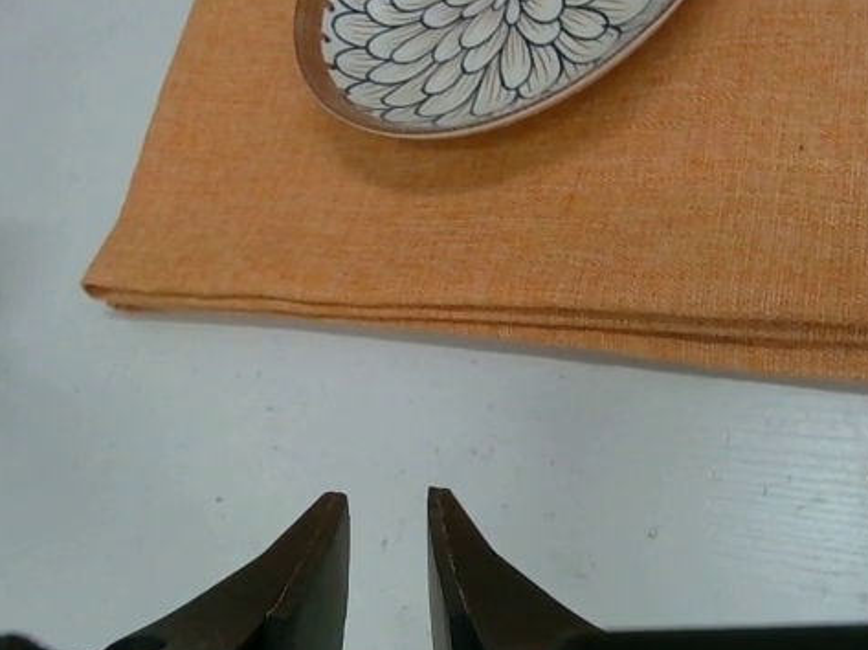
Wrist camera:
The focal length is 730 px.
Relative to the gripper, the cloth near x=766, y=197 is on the right.
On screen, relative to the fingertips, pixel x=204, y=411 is higher.
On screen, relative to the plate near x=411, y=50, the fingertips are lower.
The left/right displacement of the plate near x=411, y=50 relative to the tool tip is 0.6 cm right.
